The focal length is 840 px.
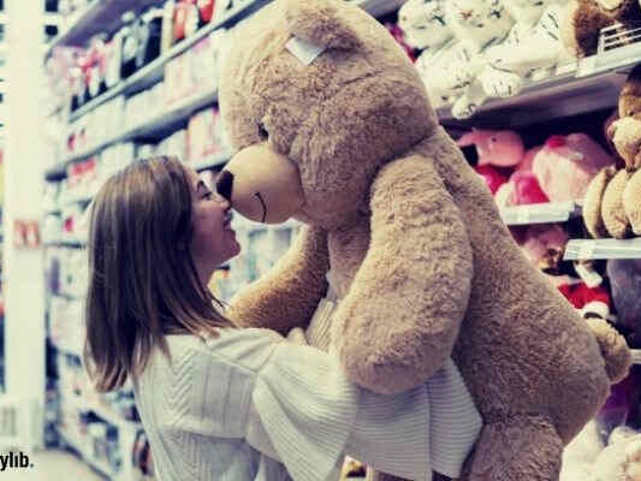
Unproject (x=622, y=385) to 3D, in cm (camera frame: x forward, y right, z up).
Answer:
(189, 68, -32)

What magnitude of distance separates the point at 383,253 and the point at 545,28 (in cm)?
91

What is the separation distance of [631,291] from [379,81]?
922 millimetres

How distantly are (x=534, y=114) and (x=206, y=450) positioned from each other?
4.59 ft

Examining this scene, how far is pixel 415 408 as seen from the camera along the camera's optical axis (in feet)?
3.70

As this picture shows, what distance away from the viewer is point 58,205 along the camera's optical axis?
5.62m

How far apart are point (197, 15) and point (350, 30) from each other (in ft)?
7.87

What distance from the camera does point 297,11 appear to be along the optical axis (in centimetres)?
115

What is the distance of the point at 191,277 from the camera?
4.34 feet

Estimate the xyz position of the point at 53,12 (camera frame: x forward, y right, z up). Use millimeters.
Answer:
(5905, -1882, 1607)

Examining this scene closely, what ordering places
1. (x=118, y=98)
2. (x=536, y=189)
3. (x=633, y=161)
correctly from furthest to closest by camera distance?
(x=118, y=98), (x=536, y=189), (x=633, y=161)

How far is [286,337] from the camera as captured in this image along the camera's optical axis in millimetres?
1439

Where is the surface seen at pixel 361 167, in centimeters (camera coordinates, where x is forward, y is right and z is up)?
(115, 6, 10)

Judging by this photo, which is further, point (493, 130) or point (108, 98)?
point (108, 98)

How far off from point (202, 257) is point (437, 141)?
430 mm

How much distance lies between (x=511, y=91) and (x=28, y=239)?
3.94 metres

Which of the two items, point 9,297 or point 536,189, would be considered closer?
point 536,189

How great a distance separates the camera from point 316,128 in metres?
1.15

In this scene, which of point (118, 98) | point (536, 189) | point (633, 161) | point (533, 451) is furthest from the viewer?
point (118, 98)

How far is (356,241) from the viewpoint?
4.03 ft

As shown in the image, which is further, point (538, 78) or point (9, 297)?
point (9, 297)

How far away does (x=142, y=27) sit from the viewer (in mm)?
4055

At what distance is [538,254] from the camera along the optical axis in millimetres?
2058
